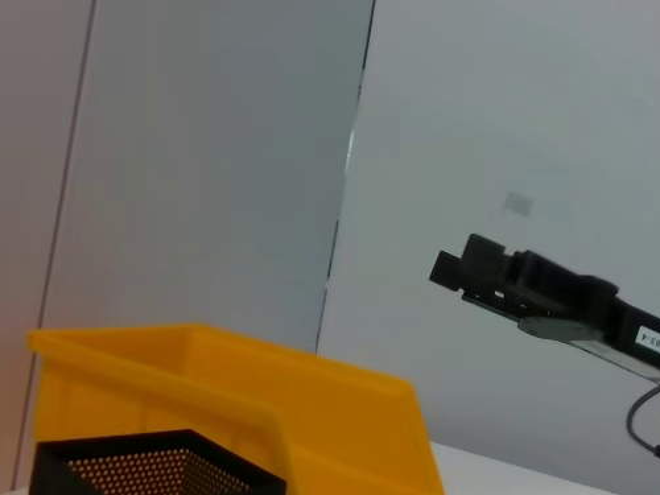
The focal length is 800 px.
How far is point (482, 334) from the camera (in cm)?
88.8
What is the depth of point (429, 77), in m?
0.910
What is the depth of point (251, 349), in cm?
54.8
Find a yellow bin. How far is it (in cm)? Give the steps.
Pixel: (334, 427)
Endpoints: (42, 373), (441, 486)
Apparent size = sqrt((441 - 42)^2 + (486 - 373)^2) = 415 px
Real size ≈ 23.9 cm
Depth = focal length * real size / apparent size = 800 * 23.9 / 415 = 46.1 cm
